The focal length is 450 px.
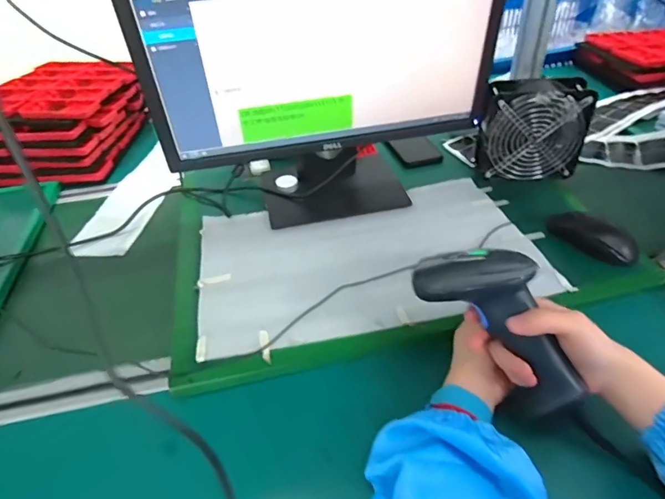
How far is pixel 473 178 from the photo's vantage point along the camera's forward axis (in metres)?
0.744

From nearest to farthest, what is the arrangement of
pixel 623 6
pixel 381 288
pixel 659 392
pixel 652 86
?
pixel 659 392, pixel 381 288, pixel 652 86, pixel 623 6

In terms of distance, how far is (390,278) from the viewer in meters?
0.548

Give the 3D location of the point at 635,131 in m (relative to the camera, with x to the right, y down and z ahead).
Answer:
(0.599, -0.233, 0.882)

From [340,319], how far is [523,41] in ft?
2.170

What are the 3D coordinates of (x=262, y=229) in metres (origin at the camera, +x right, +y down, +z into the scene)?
(-0.103, -0.029, 0.655)

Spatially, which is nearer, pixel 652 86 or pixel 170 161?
pixel 170 161

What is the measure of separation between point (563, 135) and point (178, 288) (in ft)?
2.000

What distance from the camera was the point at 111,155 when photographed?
35.22 inches

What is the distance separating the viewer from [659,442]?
0.360 metres

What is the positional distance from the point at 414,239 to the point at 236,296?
250mm

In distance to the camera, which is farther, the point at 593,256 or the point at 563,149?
the point at 563,149

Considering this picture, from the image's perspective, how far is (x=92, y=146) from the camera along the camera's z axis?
837mm

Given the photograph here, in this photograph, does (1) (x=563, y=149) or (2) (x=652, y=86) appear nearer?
(1) (x=563, y=149)

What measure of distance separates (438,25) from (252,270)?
1.412 feet

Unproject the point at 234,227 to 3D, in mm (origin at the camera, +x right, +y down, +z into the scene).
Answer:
(-147, -33, 666)

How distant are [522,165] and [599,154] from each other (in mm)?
249

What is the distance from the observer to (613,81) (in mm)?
1133

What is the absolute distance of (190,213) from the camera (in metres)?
0.714

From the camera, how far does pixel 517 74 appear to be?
86.1 cm

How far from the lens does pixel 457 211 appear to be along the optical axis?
66.9 cm

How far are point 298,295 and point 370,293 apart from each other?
0.087 m

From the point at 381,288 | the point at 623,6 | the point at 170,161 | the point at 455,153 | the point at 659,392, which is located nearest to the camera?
the point at 659,392
